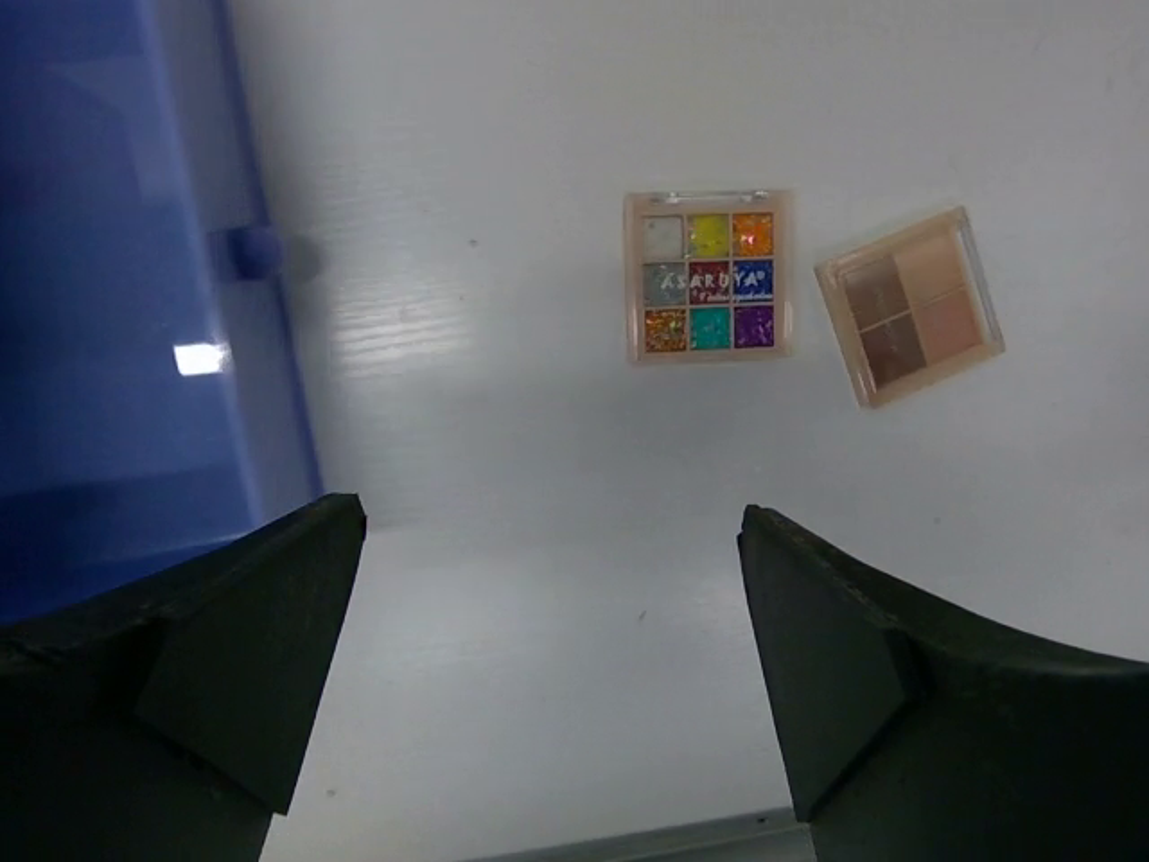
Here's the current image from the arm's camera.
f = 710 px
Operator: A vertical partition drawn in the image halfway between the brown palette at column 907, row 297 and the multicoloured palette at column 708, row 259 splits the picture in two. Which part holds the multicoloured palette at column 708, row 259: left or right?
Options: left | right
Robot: left
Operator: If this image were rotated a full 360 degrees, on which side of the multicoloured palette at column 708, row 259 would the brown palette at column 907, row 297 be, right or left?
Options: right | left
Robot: right
